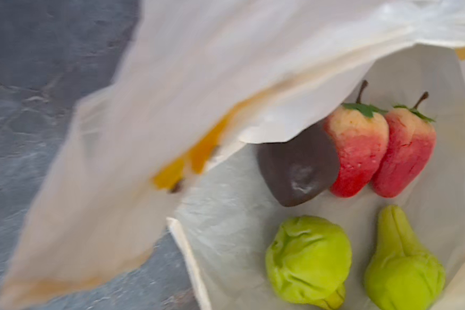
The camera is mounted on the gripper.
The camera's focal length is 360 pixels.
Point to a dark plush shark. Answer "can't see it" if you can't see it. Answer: can't see it
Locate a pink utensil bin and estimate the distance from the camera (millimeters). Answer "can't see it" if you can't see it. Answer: can't see it
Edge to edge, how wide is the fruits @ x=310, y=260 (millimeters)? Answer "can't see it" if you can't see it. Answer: 62
